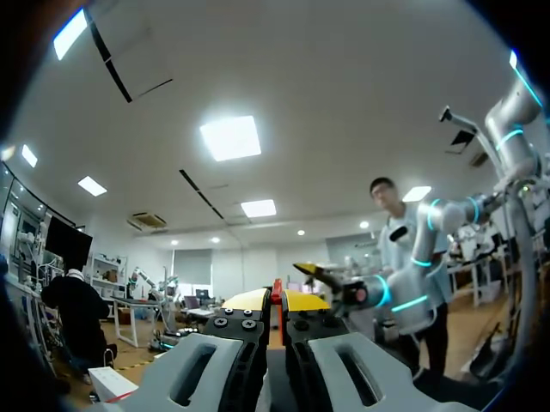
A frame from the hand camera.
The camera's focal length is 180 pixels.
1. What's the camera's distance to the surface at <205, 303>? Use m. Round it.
Roughly 4.21 metres.
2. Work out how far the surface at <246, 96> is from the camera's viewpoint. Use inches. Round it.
Its depth is about 56 inches.
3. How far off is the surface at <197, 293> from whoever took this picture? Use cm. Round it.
The camera is 482 centimetres from the surface at <197, 293>.
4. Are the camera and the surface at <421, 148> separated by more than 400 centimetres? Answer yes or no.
no
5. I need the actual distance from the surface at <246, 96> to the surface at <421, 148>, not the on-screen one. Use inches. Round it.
Close to 102 inches.
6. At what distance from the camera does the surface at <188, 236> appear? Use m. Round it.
Roughly 4.33 metres from the viewpoint.
